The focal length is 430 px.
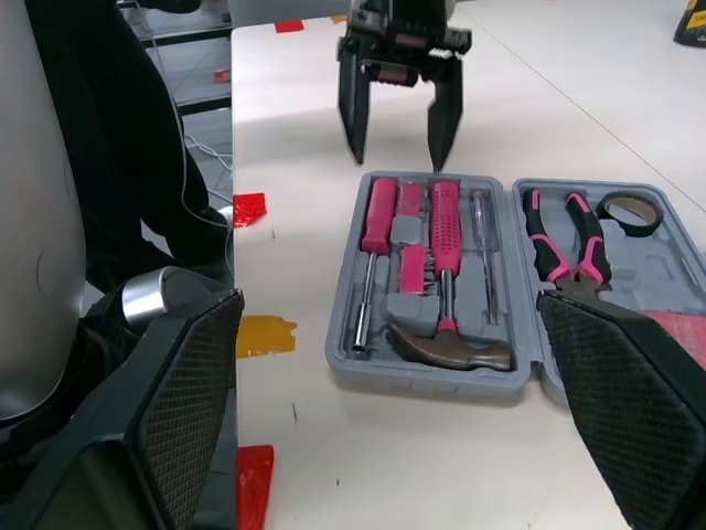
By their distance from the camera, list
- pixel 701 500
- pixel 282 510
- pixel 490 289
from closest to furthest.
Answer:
pixel 701 500
pixel 282 510
pixel 490 289

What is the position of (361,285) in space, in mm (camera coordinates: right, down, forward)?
(7, 16, 303)

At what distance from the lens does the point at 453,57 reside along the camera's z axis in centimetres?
30.1

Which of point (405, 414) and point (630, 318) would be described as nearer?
point (630, 318)

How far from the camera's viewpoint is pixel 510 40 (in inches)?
23.83

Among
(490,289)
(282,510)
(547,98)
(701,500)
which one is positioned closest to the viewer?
(701,500)

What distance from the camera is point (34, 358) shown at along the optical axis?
0.242 metres

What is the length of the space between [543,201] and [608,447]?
310 mm

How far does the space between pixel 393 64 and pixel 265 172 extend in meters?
0.181

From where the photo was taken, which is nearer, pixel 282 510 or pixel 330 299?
pixel 282 510

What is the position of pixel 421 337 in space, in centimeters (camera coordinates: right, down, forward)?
(4.4, 4.6, 26.9)

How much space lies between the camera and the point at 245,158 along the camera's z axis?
1.486ft

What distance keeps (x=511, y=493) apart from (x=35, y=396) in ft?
0.929

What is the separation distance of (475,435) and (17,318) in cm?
24.6

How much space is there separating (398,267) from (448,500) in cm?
15.2

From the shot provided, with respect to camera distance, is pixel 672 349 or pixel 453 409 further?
pixel 453 409

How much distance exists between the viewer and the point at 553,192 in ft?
1.159

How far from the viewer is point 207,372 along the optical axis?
0.079 meters

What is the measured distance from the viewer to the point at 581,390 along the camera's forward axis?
84 mm

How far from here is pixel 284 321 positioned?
0.300 m

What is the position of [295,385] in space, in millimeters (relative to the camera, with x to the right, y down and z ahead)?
(-35, 76, 264)

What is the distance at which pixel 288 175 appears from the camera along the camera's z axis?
422 millimetres

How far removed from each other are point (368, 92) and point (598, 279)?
201 mm
